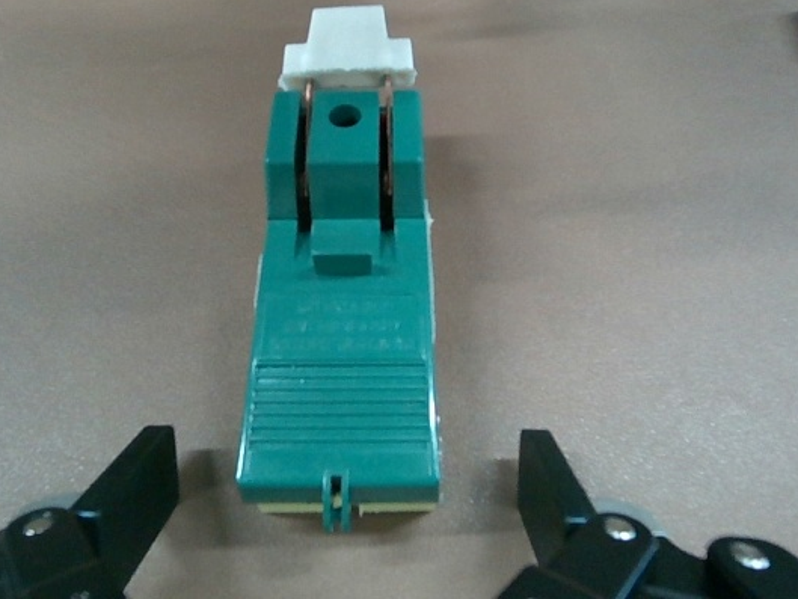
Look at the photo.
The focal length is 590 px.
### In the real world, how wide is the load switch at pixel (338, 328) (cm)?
4.4 cm.

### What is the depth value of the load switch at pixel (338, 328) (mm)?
139 mm.

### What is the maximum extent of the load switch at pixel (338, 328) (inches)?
5.6 in.

